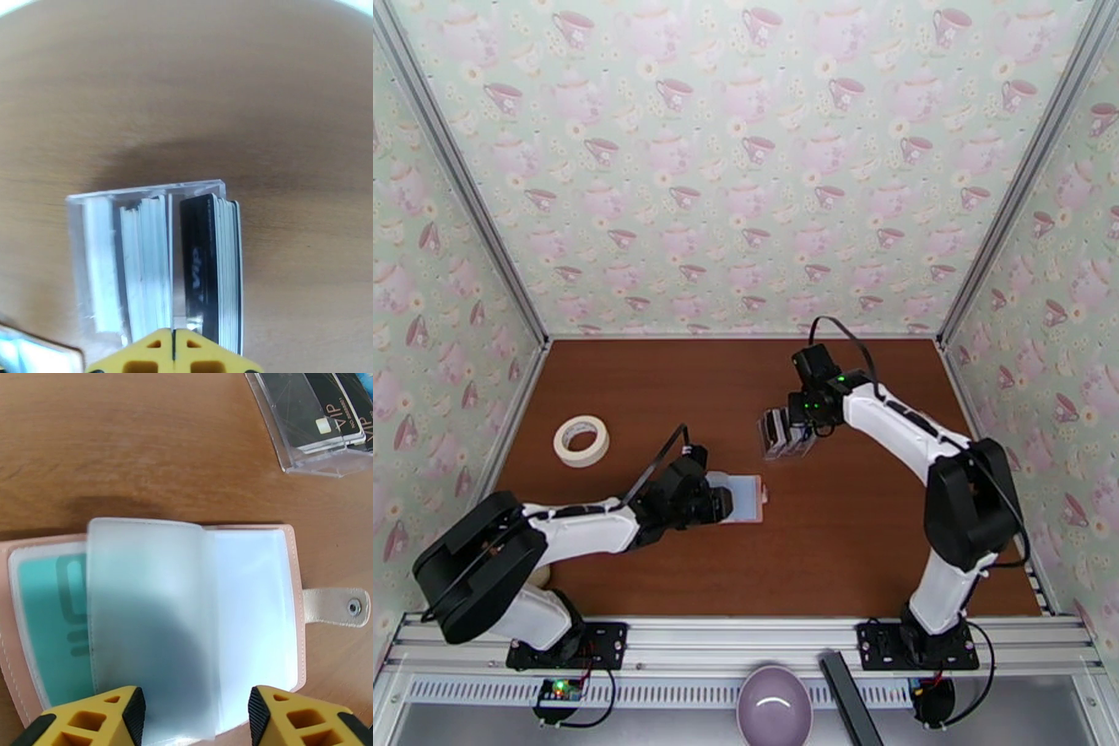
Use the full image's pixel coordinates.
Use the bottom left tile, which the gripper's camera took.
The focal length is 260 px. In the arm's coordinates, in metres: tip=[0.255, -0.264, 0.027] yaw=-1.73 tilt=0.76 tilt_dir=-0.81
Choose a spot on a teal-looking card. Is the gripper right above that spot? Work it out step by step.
Teal-looking card: at (49, 630)
Going straight down, the gripper lands at: (190, 683)
Gap right in the image ≈ -0.056 m
Gap up in the image ≈ 0.023 m
Image right, in the arm's axes = (cos(yaw), sin(yaw)) = (cos(-1.73), sin(-1.73)) = (-0.159, -0.987)
Image up, in the arm's axes = (-sin(yaw), cos(yaw)) = (0.987, -0.159)
Move = gap right * image right + gap up * image up = -0.056 * (-0.159, -0.987) + 0.023 * (0.987, -0.159) = (0.032, 0.052) m
Target = tip + move = (0.255, -0.264) + (0.032, 0.052) = (0.287, -0.212) m
Length of the move = sqrt(0.032^2 + 0.052^2) = 0.061 m
Lined up (within 0.02 m)? 0.061 >= 0.02, so no
